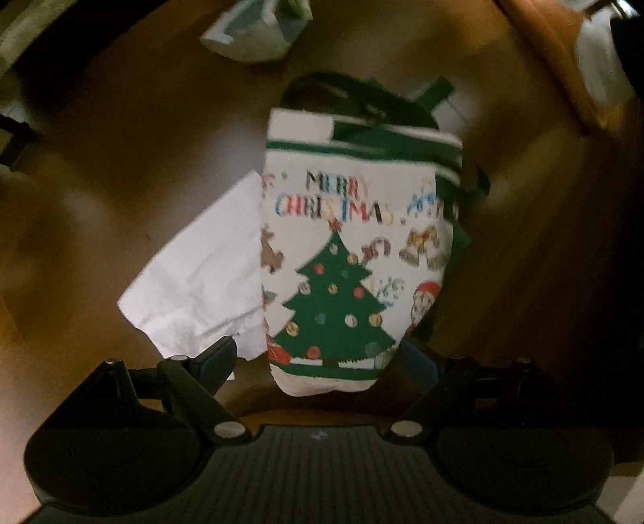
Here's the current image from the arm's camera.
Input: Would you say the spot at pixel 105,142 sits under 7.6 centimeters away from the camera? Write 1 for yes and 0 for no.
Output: 0
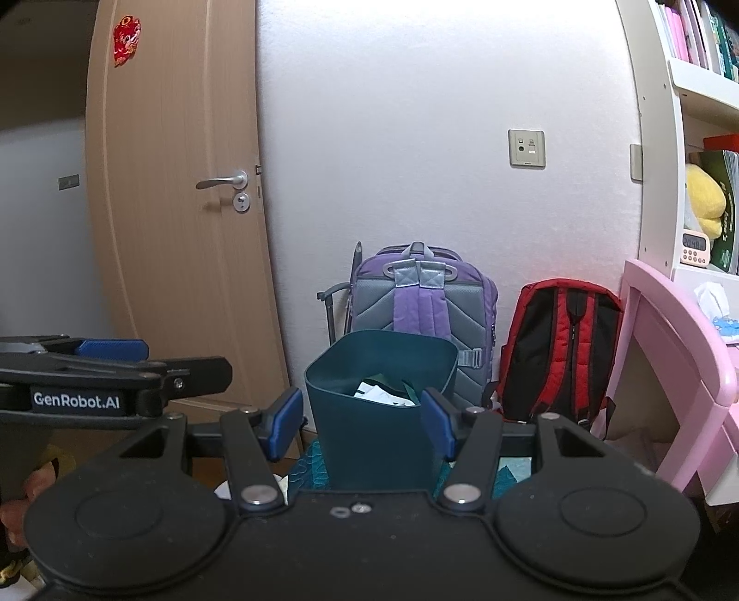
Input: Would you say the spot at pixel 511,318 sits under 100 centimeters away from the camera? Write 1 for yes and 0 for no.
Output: 1
